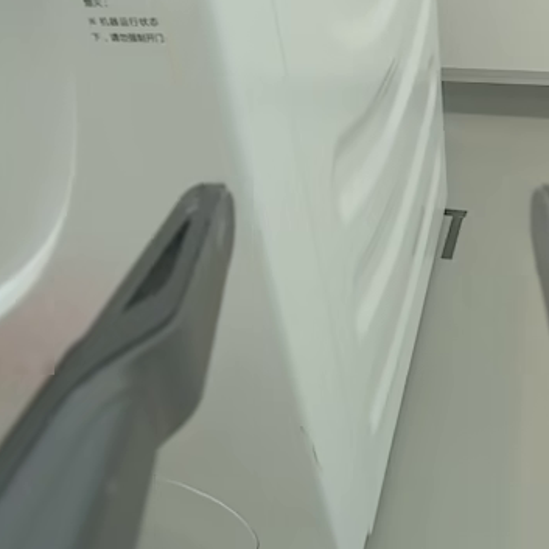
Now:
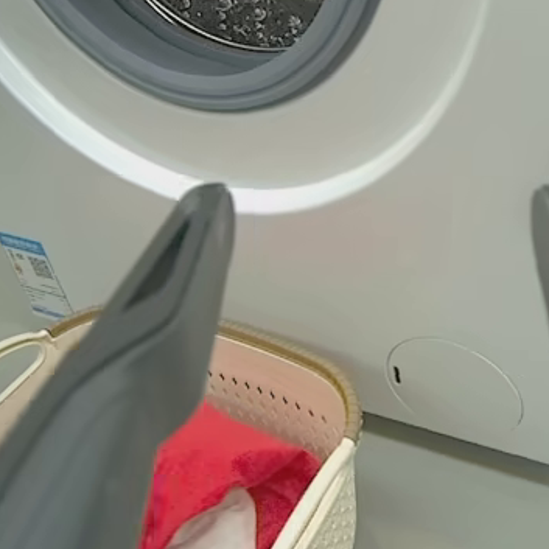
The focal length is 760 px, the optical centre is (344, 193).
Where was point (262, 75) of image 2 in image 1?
out of view
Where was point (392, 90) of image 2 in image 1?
[9, 197]
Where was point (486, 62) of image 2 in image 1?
[95, 169]
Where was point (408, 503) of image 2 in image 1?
out of view
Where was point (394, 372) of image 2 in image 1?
hidden
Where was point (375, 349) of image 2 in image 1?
hidden
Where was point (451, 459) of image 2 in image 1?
out of view
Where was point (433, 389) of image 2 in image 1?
[160, 521]
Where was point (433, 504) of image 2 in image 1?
out of view
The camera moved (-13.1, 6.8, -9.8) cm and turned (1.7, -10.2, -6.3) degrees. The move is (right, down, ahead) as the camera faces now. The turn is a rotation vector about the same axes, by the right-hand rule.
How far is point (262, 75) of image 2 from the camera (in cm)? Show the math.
In image 1: out of view, so can't triangulate
Depth by eye ≈ 54.8 cm
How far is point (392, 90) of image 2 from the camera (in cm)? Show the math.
In image 1: (9, 197)
Lens distortion: small
Corrected for the turn = (9, 197) rotated by (-1.7, 10.2, 6.3) degrees = (160, 191)
Parallax in x = 160 - 392 = -232 px
Pixels from centre = 160 - 344 = -184 px
Depth = (focal length * move right - pixels from centre * move ahead) / parallax = (760 * (-13.1) - (-184) * (-9.8)) / (-232) = (-9956 - 1803.2) / (-232) = -11759.2 / (-232) = 50.7 cm
